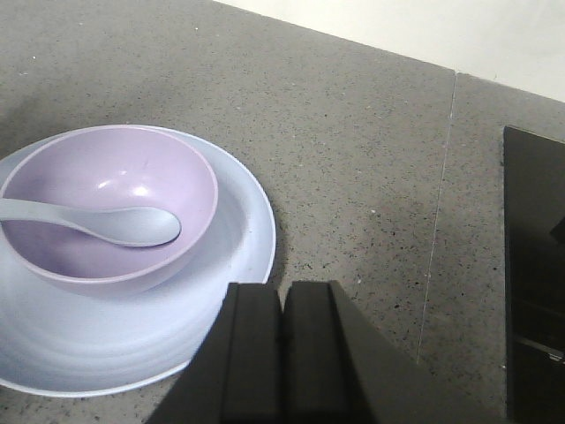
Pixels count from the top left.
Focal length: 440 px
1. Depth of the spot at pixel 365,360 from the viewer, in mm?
77 mm
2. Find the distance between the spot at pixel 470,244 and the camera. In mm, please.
380 mm
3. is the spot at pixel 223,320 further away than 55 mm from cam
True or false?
true
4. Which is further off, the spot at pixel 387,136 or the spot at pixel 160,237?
the spot at pixel 387,136
